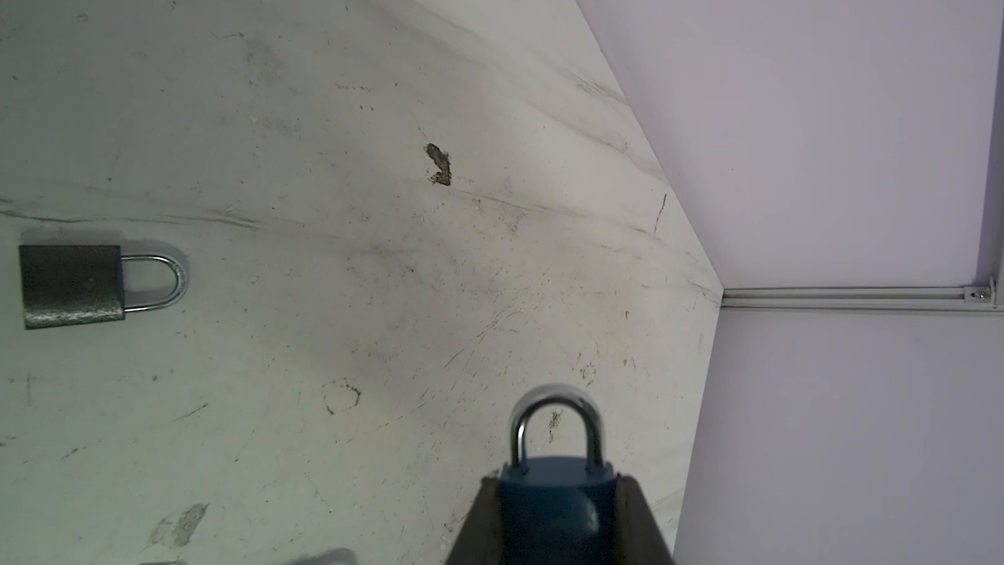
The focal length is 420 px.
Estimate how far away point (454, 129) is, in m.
0.340
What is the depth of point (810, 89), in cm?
48.0
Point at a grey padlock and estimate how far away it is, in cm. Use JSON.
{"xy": [72, 278], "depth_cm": 17.5}
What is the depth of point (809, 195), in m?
0.594
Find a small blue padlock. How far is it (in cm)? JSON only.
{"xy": [556, 490], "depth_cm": 8.4}
